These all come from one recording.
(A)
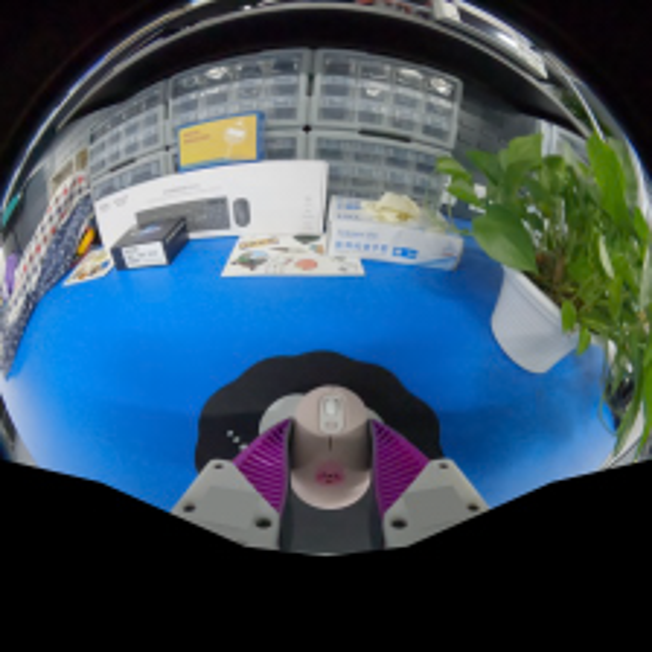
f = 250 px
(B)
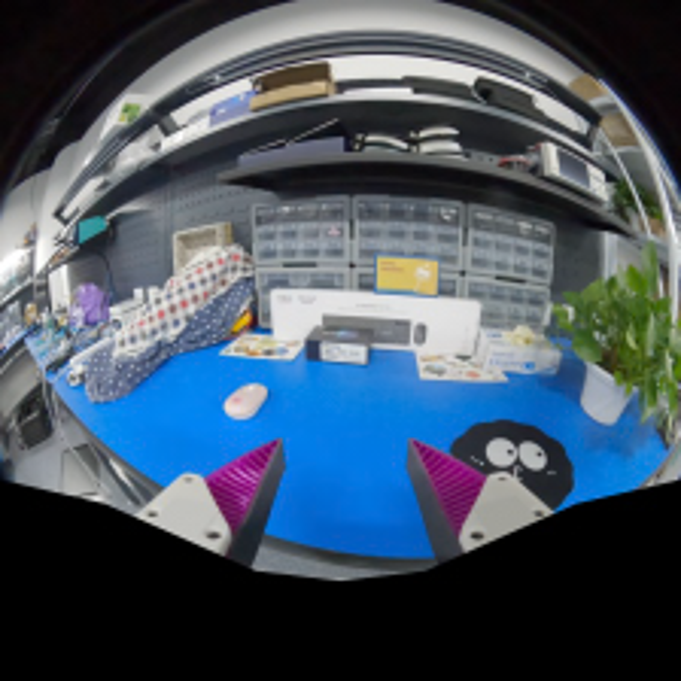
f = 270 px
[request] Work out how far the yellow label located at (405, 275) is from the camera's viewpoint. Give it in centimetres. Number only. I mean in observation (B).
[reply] 59.5
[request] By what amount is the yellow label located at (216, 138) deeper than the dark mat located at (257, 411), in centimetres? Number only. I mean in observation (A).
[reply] 9.4
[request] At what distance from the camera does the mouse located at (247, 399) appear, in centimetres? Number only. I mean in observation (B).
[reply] 41.3
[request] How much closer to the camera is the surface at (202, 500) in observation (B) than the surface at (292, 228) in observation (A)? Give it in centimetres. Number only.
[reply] 36.0
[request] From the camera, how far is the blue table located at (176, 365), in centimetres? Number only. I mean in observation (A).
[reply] 23.7
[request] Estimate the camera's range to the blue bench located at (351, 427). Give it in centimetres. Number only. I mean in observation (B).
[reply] 39.8
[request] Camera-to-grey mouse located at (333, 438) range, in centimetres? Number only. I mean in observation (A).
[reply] 12.6
